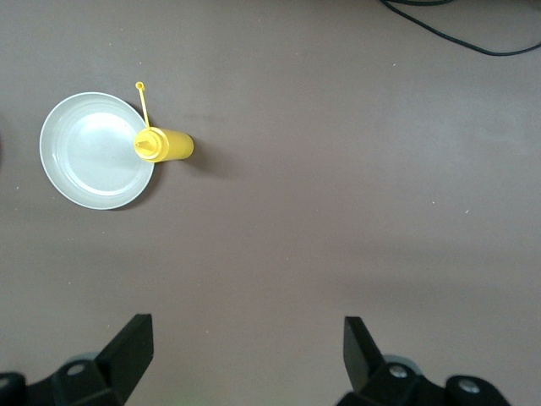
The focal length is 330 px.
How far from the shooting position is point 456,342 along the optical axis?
62.8 cm

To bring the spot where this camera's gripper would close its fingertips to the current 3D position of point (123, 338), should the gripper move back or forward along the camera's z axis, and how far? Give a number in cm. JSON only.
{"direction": "back", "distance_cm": 3.9}

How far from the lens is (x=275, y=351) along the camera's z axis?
636 mm

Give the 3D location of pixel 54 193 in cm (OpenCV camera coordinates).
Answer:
(-39.9, -2.0, 59.3)

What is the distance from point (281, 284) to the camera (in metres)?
0.614

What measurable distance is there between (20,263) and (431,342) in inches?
31.55

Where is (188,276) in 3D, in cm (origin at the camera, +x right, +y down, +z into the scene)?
(-15.7, 13.5, 61.4)

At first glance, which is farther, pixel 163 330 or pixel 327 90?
pixel 163 330

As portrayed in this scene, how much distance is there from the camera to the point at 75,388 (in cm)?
9.7

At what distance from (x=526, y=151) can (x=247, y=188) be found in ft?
1.630

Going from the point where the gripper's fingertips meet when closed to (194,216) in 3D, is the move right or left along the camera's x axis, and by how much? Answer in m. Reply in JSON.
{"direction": "left", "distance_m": 0.131}

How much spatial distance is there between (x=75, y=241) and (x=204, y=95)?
0.362 m

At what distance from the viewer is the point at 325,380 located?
2.113 feet

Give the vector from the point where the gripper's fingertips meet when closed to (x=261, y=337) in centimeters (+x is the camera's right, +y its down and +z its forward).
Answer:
(-1.1, 19.7, 46.7)

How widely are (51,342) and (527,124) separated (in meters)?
0.974

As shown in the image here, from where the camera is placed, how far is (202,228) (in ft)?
1.965

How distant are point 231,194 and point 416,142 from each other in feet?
1.113

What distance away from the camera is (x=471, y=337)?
2.053 feet

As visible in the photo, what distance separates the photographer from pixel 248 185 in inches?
23.02

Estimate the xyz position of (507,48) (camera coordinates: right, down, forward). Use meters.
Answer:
(0.396, -0.262, 0.546)

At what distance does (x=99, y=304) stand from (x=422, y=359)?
63.6 centimetres

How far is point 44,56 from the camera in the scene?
1.827 feet

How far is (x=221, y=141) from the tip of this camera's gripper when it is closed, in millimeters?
450
